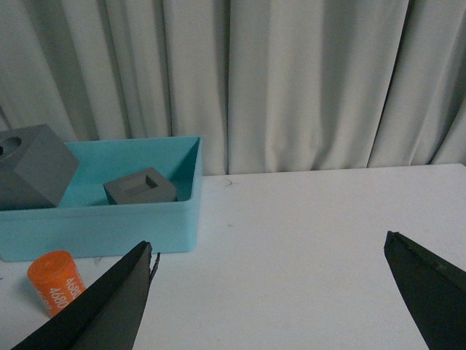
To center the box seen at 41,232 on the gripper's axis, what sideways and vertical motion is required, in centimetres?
left by 28.8, down by 20.7
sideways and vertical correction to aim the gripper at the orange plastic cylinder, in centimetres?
left by 20.9, down by 18.6
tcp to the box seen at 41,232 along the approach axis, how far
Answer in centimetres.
24.4
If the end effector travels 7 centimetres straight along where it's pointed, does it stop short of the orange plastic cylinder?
yes
